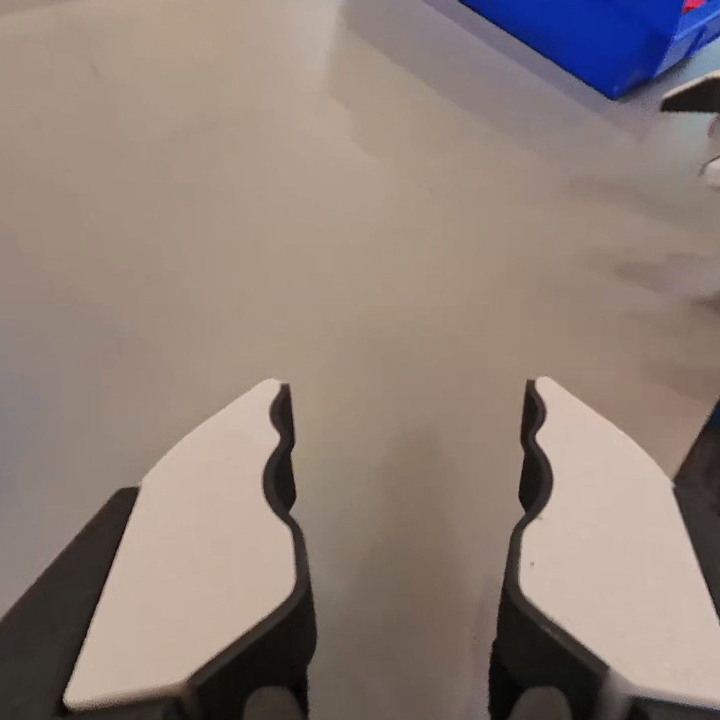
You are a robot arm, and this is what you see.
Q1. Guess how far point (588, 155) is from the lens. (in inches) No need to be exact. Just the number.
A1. 14

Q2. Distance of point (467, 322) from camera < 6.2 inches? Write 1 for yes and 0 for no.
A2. 0

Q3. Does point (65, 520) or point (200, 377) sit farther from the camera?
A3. point (200, 377)

